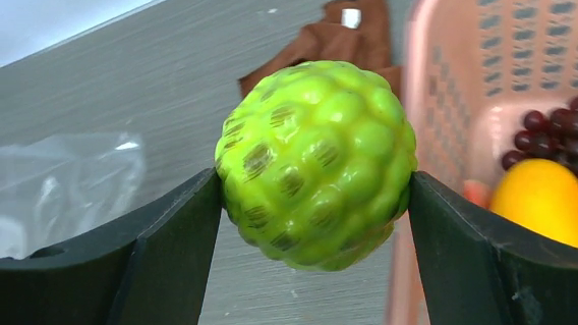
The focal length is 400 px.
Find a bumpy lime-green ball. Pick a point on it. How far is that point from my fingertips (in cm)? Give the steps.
Where the fingertips would meet: pixel (314, 178), depth ≈ 14.9 cm
Bumpy lime-green ball: pixel (315, 153), depth ≈ 12.1 cm
Forward = object depth - fingertip depth = 12.1 - 14.9 = -2.8 cm
Right of the fingertips ≈ 0.1 cm
Down from the fingertips ≈ -1.1 cm
Distance = √(forward² + right² + down²) = √((-2.8)² + 0.1² + (-1.1)²) = 3.0 cm
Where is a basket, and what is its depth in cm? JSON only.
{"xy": [534, 20], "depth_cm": 26.3}
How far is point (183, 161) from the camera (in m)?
0.503
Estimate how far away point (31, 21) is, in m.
0.709
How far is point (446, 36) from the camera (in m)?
0.265
